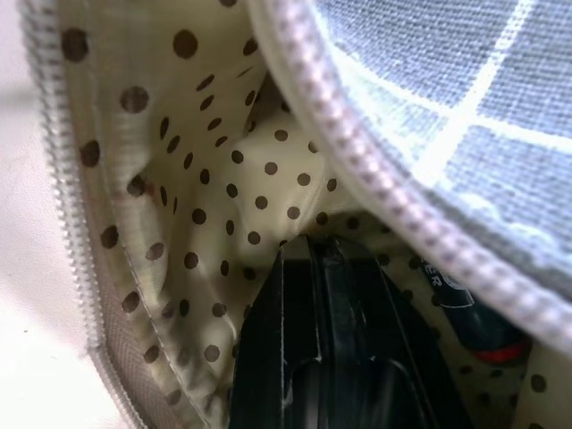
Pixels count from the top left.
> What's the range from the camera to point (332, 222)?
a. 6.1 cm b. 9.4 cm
b
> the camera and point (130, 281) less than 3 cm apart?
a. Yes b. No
b
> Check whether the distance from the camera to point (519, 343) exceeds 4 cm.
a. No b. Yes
b
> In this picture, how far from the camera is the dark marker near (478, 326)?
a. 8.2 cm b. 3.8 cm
a
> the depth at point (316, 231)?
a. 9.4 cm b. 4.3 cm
a
